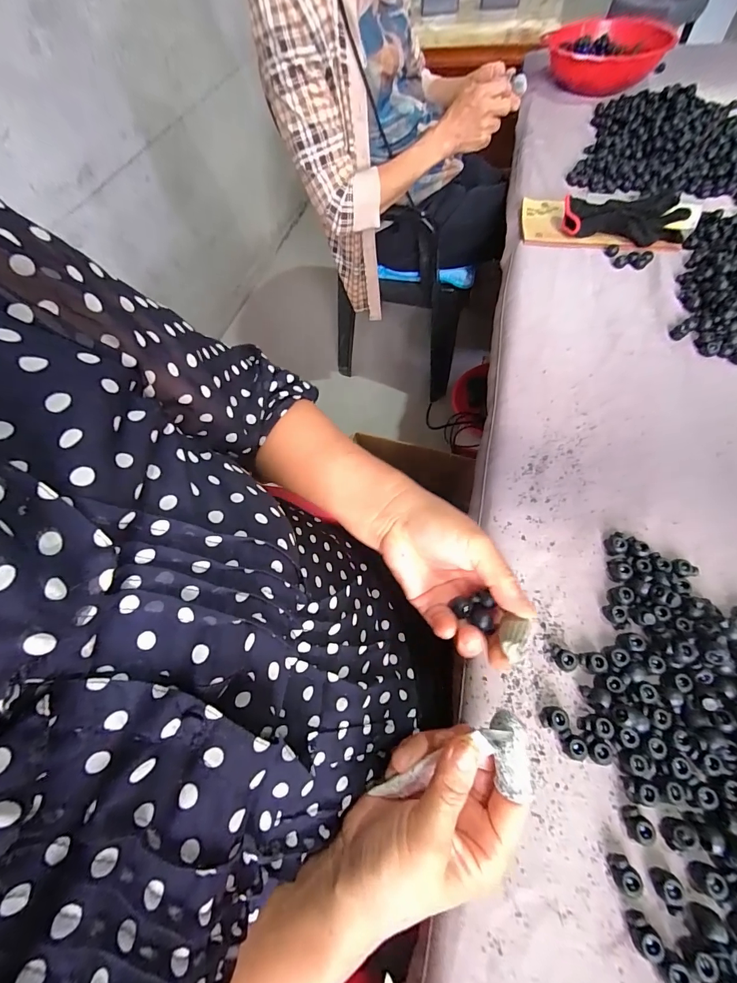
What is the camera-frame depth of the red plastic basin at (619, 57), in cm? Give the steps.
Opposite edges: (549, 67), (678, 40)
True size across the view: about 29.3 cm
Size in the image = sqrt((678 - 549)^2 + (67 - 40)^2) = 132 px
Focal length: about 370 px
Depth = focal length * true size / size in the image = 370 * 29.3 / 132 = 82.1 cm
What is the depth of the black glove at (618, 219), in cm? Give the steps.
Opposite edges: (561, 223), (689, 217)
True size across the view: about 18.6 cm
Size in the image = sqrt((689 - 561)^2 + (223 - 217)^2) = 128 px
Depth = focal length * true size / size in the image = 370 * 18.6 / 128 = 53.8 cm
